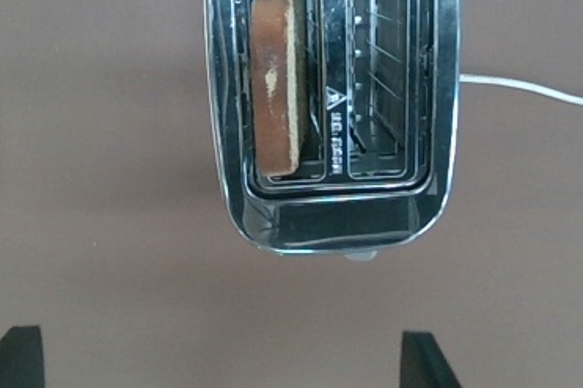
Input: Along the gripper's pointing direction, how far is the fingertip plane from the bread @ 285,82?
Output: 0.161 metres
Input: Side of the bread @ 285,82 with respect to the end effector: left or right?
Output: Right
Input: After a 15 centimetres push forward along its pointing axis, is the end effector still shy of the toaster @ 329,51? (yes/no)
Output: Yes
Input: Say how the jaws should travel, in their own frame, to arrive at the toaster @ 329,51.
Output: Right by 0.050 metres, up by 0.079 metres and forward by 0.213 metres
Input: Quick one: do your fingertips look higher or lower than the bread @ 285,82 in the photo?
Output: Lower
